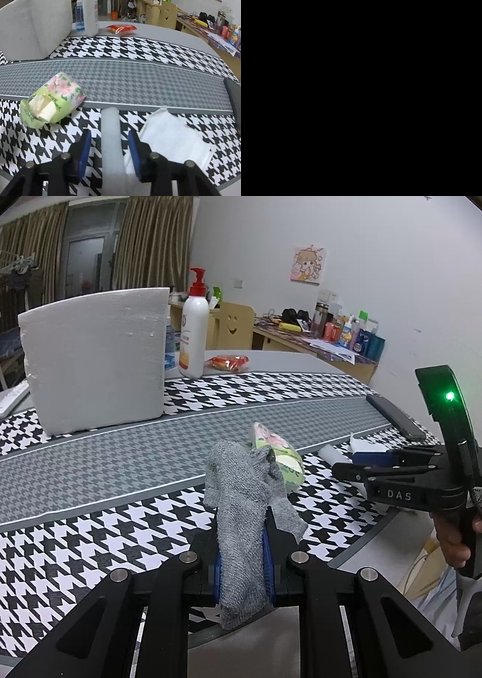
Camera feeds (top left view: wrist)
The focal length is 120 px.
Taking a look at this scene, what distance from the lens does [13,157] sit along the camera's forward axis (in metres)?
0.099

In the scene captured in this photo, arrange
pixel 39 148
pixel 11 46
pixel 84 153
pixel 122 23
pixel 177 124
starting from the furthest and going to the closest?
pixel 122 23 > pixel 11 46 > pixel 177 124 > pixel 39 148 > pixel 84 153

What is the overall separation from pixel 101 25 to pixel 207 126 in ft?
1.416

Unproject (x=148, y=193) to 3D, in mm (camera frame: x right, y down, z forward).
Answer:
(30, 95, 94)

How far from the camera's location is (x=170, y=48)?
11.67 inches

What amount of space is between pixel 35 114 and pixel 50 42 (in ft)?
0.658

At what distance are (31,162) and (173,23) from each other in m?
1.098

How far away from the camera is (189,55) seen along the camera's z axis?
0.288 metres

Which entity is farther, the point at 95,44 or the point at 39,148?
the point at 95,44

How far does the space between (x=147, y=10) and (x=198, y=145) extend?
2064mm

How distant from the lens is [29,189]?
38 mm

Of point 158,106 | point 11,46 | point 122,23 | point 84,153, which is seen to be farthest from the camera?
point 122,23

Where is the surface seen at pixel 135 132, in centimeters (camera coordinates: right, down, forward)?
(1.4, 3.2, 11.4)

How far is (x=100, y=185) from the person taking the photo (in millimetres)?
101

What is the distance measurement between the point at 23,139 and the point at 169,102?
215mm

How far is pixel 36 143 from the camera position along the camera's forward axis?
0.389 feet

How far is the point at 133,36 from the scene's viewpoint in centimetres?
32.0

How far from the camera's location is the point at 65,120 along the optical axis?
14.5 centimetres

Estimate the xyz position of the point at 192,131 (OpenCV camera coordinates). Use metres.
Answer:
(0.098, 0.043, 0.141)

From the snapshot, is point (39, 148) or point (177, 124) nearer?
point (39, 148)

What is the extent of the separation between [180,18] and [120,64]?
0.846 metres

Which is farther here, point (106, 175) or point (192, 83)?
point (192, 83)

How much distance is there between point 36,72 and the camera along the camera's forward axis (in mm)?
202
